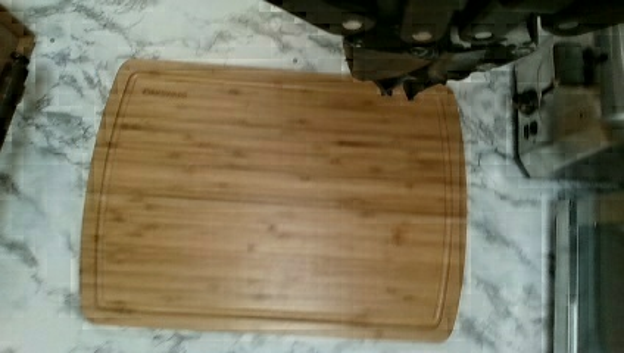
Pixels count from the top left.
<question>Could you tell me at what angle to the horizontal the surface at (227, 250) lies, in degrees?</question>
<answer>about 0 deg</answer>
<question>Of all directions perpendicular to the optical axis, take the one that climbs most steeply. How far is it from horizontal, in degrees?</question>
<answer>about 10 deg</answer>
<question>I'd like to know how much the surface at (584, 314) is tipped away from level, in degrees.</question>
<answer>about 6 deg</answer>
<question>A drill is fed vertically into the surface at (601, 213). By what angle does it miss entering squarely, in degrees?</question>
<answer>about 81 deg</answer>
